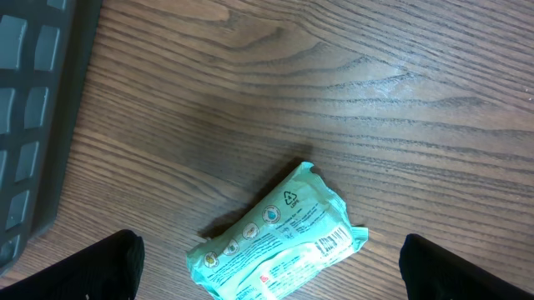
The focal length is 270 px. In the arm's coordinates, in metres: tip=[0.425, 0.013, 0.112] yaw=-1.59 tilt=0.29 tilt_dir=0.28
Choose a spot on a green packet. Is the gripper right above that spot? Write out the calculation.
Green packet: at (294, 236)
Where the gripper would land: (281, 167)
Gap right in the picture ≈ 0.011 m
Gap up in the picture ≈ -0.044 m
Picture right, in the arm's axes = (cos(yaw), sin(yaw)) = (cos(-1.59), sin(-1.59)) = (-0.019, -1.000)
Picture up, in the arm's axes = (-sin(yaw), cos(yaw)) = (1.000, -0.019)
Move = gap right · picture right + gap up · picture up = 0.011 · (-0.019, -1.000) + (-0.044) · (1.000, -0.019) = (-0.044, -0.010) m
Goal = tip + move = (0.425, 0.013) + (-0.044, -0.010) = (0.381, 0.003) m
Length of the move = √((-0.044)² + (-0.010)²) = 0.045 m
Lined up (within 0.02 m)? 0.045 ≥ 0.02, so no
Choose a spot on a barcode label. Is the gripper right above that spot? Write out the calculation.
Barcode label: at (330, 244)
Where the gripper would land: (281, 167)
Gap right in the picture ≈ 0.038 m
Gap up in the picture ≈ -0.052 m
Picture right, in the arm's axes = (cos(yaw), sin(yaw)) = (cos(-1.59), sin(-1.59)) = (-0.019, -1.000)
Picture up, in the arm's axes = (-sin(yaw), cos(yaw)) = (1.000, -0.019)
Move = gap right · picture right + gap up · picture up = 0.038 · (-0.019, -1.000) + (-0.052) · (1.000, -0.019) = (-0.053, -0.037) m
Goal = tip + move = (0.425, 0.013) + (-0.053, -0.037) = (0.372, -0.024) m
Length of the move = √((-0.053)² + (-0.037)²) = 0.065 m
Lined up (within 0.02 m)? 0.065 ≥ 0.02, so no
